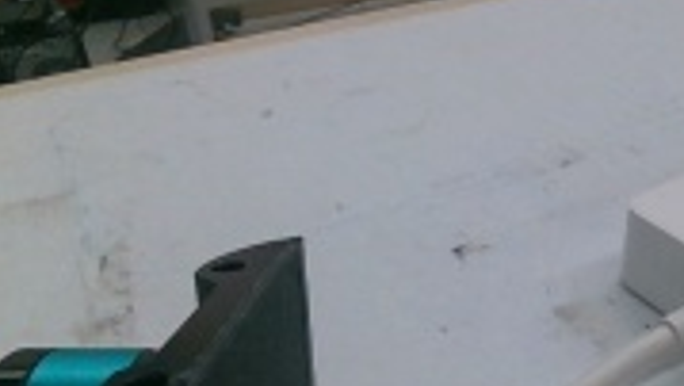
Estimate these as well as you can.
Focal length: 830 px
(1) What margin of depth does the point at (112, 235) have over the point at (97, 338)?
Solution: ~5.5 centimetres
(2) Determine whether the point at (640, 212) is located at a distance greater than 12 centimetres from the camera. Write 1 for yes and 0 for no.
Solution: 1
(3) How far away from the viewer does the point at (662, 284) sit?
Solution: ~24.1 centimetres
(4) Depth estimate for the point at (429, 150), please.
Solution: ~36.2 centimetres
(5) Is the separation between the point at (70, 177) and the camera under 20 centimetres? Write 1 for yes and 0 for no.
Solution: 0
